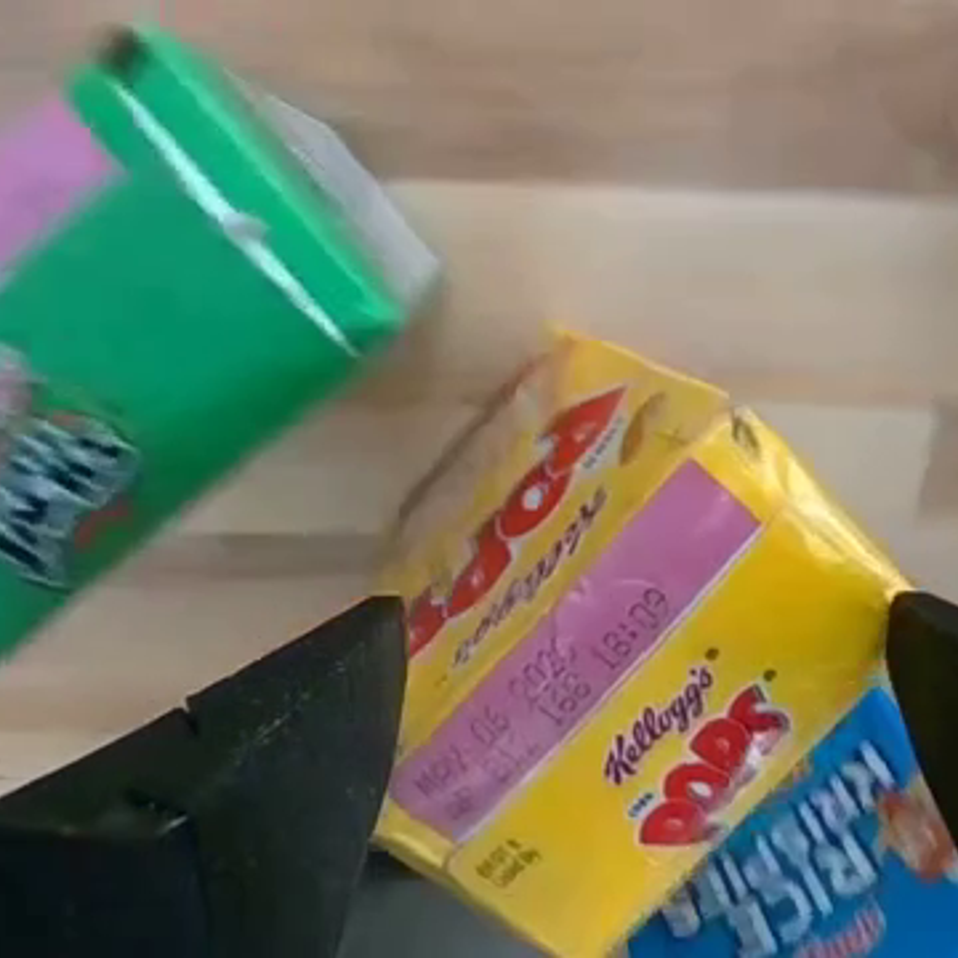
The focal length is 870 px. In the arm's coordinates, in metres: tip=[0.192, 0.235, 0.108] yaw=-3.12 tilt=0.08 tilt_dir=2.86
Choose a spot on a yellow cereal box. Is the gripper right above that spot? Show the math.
Yellow cereal box: pixel (637, 639)
Going straight down, the gripper lands at: (654, 631)
Gap right in the image ≈ -0.002 m
Gap up in the image ≈ 0.000 m
Image right, in the arm's axes = (cos(yaw), sin(yaw)) = (cos(-3.12), sin(-3.12)) = (-1.000, -0.022)
Image up, in the arm's axes = (-sin(yaw), cos(yaw)) = (0.022, -1.000)
Move = gap right × image right + gap up × image up = -0.002 × (-1.000, -0.022) + 0.000 × (0.022, -1.000) = (0.002, 0.000) m
Goal = tip + move = (0.192, 0.235) + (0.002, 0.000) = (0.194, 0.235) m
Distance to move = √(0.002² + 0.000²) = 0.002 m
Lined up (within 0.02 m)? 0.002 < 0.02, so yes
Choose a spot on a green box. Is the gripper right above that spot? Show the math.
Green box: pixel (22, 395)
Going straight down, the gripper lands at: (654, 631)
Gap right in the image ≈ -0.065 m
Gap up in the image ≈ 0.034 m
Image right, in the arm's axes = (cos(yaw), sin(yaw)) = (cos(-3.12), sin(-3.12)) = (-1.000, -0.022)
Image up, in the arm's axes = (-sin(yaw), cos(yaw)) = (0.022, -1.000)
Move = gap right × image right + gap up × image up = -0.065 × (-1.000, -0.022) + 0.034 × (0.022, -1.000) = (0.066, -0.033) m
Goal = tip + move = (0.192, 0.235) + (0.066, -0.033) = (0.258, 0.202) m
Distance to move = √(0.066² + (-0.033)²) = 0.074 m
Lined up (within 0.02 m)? 0.074 ≥ 0.02, so no
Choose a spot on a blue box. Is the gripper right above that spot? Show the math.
Blue box: pixel (812, 866)
Going straight down, the gripper lands at: (654, 631)
Gap right in the image ≈ 0.038 m
Gap up in the image ≈ -0.070 m
Image right, in the arm's axes = (cos(yaw), sin(yaw)) = (cos(-3.12), sin(-3.12)) = (-1.000, -0.022)
Image up, in the arm's axes = (-sin(yaw), cos(yaw)) = (0.022, -1.000)
Move = gap right × image right + gap up × image up = 0.038 × (-1.000, -0.022) + (-0.070) × (0.022, -1.000) = (-0.040, 0.069) m
Goal = tip + move = (0.192, 0.235) + (-0.040, 0.069) = (0.152, 0.304) m
Distance to move = √((-0.040)² + 0.069²) = 0.080 m
Lined up (within 0.02 m)? 0.080 ≥ 0.02, so no
